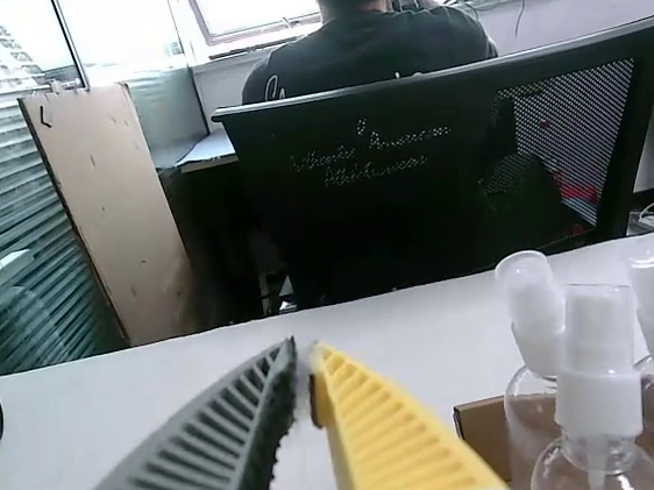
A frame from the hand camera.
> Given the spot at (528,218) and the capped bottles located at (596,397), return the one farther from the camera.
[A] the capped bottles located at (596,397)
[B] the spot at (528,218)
B
